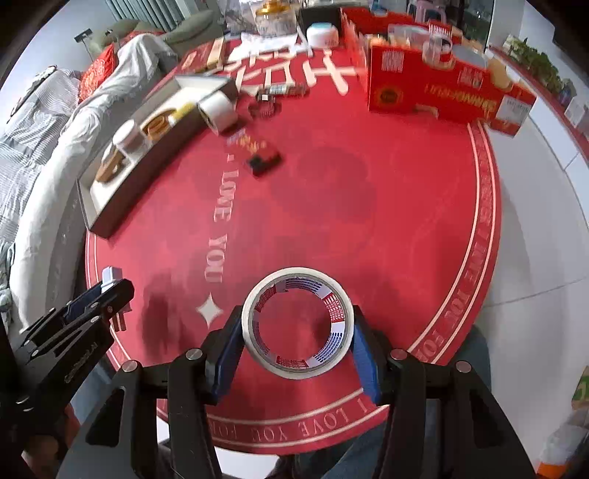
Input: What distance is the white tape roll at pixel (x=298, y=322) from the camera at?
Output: Roughly 161 mm from the viewpoint.
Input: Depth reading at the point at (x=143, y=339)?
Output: Roughly 175 mm from the viewpoint.
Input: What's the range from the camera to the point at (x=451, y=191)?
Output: I'd say 175 mm.
